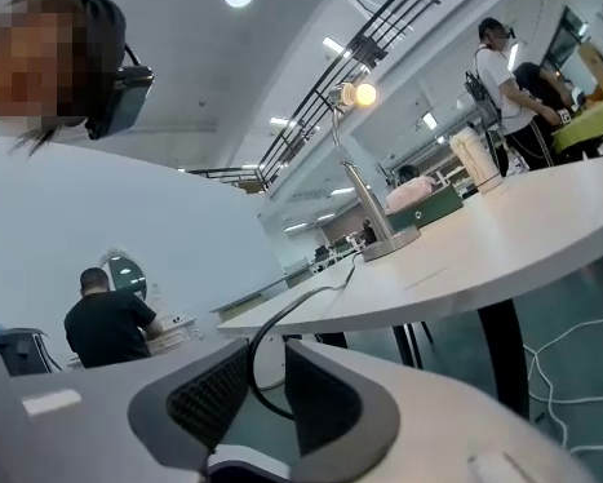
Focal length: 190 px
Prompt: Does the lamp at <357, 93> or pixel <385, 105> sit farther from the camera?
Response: pixel <385, 105>

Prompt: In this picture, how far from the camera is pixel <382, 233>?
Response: 1.5 feet

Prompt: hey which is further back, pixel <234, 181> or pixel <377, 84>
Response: pixel <234, 181>

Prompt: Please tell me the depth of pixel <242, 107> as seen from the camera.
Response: 14.8 feet

